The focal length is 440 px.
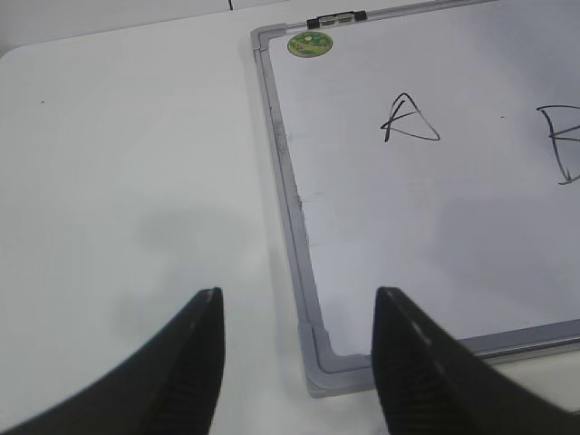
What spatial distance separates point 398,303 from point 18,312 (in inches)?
13.12

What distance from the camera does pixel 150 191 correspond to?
40.1cm

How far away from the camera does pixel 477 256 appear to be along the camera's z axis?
0.331 metres

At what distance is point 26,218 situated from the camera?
1.295ft

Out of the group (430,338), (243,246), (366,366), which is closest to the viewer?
(430,338)

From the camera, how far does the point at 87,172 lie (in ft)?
1.388

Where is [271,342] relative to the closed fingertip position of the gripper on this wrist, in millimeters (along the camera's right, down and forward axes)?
(-15, 64, 186)

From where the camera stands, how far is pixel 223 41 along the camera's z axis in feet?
1.763

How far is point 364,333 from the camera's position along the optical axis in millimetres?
303

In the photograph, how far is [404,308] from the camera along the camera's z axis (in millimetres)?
103

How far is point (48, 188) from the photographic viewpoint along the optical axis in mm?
415

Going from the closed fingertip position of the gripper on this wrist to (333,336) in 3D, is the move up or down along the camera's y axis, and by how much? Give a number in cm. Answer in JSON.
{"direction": "down", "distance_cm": 5.9}

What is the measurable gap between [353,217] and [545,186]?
15.6cm

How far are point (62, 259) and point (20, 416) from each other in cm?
11.9

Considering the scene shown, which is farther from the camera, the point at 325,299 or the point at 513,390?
the point at 325,299

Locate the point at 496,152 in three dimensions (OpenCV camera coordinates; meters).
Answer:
(0.179, -0.044, 0.390)

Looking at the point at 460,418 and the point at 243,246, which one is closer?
the point at 460,418

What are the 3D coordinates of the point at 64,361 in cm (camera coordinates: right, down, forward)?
(-15.6, 11.0, 31.2)

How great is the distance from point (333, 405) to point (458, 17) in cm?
44.8

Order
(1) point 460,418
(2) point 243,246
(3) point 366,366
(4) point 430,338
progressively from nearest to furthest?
1. (1) point 460,418
2. (4) point 430,338
3. (3) point 366,366
4. (2) point 243,246

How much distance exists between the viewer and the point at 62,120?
1.554ft

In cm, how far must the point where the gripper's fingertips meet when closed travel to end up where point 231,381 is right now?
19.7

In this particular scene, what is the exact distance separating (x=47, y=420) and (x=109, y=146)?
41.5 cm

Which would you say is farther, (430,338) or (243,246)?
(243,246)

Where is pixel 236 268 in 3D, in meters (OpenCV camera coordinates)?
(-0.041, 0.051, 0.344)

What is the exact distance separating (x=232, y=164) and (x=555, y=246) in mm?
270

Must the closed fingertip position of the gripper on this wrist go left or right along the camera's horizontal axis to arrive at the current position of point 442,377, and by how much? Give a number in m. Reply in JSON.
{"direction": "right", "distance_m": 0.024}
